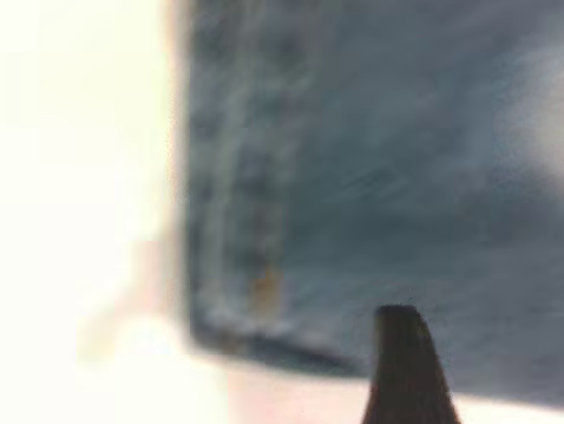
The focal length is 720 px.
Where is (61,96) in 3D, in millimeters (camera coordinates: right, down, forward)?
(-69, -36, 226)

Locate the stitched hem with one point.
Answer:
(255, 195)

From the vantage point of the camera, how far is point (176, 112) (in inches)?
8.77

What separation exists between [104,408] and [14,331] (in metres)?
0.038

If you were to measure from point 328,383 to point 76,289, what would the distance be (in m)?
0.085

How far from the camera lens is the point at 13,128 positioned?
0.228 metres

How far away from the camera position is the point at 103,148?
22.6 cm

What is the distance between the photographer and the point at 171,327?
0.749ft

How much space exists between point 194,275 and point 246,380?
0.120 ft

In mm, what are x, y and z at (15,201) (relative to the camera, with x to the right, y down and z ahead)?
(-85, -3, 230)

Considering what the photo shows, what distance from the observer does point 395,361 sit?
0.345 ft

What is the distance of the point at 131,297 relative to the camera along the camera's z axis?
22.9 centimetres

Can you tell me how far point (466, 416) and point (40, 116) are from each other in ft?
0.527

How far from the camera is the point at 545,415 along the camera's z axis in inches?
8.63

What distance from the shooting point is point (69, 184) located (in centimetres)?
22.8
